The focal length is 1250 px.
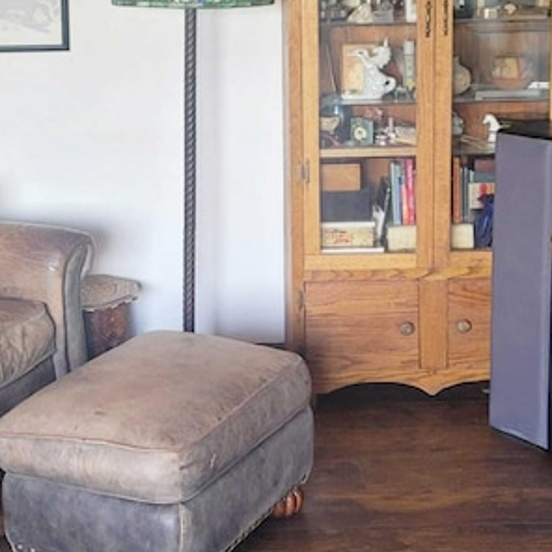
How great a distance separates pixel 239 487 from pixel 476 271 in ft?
4.35

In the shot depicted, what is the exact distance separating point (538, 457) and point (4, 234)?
161cm

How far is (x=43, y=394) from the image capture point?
2890 millimetres

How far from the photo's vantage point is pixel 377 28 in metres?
3.77

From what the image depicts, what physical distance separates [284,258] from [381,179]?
55cm

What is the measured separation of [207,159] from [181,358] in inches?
48.5

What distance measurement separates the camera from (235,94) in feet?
13.5

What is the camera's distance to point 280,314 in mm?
4309

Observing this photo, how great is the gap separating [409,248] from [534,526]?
103 cm

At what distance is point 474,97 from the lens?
3835 millimetres

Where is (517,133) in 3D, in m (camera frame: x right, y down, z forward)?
(0.67, -0.40, 3.52)

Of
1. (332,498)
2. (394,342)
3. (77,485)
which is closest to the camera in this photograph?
(77,485)

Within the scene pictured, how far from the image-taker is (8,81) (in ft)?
13.2

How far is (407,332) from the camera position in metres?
3.92

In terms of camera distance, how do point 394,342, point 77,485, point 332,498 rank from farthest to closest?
point 394,342
point 332,498
point 77,485

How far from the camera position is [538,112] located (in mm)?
3856

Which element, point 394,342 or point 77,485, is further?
point 394,342

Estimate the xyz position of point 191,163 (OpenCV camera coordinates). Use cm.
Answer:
(-25, -33, 367)

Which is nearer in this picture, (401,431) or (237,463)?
(237,463)

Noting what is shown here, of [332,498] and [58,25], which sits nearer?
[332,498]

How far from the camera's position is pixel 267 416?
296cm

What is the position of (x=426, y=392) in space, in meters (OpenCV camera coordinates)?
(0.47, 0.36, 4.02)

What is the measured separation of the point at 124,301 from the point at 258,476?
1060mm
